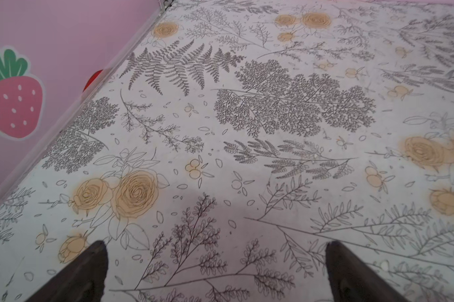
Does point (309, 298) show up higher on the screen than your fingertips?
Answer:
No.
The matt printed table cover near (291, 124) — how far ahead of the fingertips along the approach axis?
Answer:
About 5.0 in, forward only.
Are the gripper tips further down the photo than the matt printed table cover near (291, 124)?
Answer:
Yes.
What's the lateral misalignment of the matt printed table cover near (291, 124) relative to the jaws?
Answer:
Around 2.8 in right.
